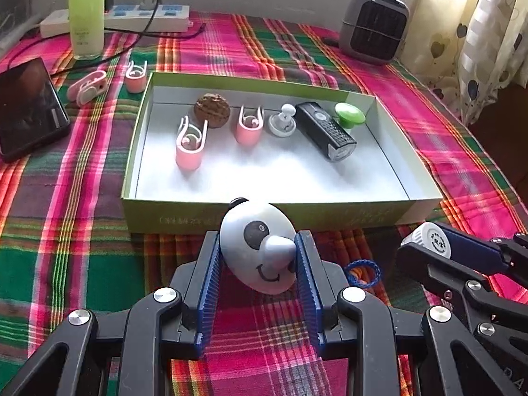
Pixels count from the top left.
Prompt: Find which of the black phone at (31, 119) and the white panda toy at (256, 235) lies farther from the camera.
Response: black phone

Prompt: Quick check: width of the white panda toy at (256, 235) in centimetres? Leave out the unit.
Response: 3.0

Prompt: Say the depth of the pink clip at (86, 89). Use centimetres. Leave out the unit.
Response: 23.8

